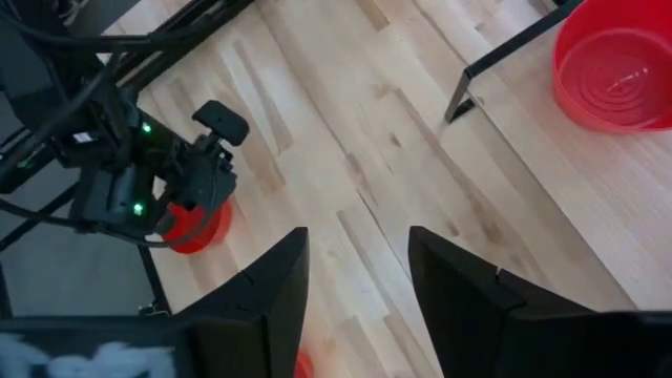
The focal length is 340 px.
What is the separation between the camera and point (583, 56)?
0.30m

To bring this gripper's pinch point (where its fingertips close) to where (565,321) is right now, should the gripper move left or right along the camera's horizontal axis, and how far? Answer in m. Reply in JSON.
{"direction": "right", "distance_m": 0.022}

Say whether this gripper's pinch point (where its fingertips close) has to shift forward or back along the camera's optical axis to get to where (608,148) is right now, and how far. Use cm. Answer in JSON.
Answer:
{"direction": "forward", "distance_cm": 17.2}

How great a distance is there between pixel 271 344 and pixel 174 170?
1.238ft

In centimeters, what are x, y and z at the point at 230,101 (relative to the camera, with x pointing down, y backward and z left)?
(-15.1, -58.8, 18.0)

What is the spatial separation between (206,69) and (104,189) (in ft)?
1.22

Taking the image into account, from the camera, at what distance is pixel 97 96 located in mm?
288

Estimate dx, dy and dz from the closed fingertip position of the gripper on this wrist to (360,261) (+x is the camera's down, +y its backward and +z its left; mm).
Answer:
(84, -368, -26)

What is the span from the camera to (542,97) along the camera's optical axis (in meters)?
0.30

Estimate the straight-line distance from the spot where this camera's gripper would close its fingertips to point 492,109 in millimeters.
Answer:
262

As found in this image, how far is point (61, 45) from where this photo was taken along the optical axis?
278 millimetres

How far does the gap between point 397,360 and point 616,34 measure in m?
0.42

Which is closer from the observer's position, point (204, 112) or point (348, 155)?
point (204, 112)

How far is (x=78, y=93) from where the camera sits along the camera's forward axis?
0.916ft

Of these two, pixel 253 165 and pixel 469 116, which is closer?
pixel 469 116

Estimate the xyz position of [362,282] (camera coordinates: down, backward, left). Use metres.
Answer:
(0.130, -0.471, -0.039)

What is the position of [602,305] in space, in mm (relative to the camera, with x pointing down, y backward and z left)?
(133, -387, -306)

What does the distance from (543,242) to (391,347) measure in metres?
0.23

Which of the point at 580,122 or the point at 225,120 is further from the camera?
the point at 225,120

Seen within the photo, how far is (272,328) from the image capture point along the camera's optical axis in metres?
0.06

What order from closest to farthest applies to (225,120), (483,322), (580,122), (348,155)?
(483,322) < (580,122) < (225,120) < (348,155)

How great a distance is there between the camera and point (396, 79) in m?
0.51

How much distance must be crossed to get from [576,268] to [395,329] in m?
0.23

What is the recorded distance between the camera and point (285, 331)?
0.235 feet

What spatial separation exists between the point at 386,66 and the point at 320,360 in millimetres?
435

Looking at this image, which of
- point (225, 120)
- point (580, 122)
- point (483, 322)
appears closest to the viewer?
point (483, 322)

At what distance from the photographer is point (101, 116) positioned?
293 millimetres
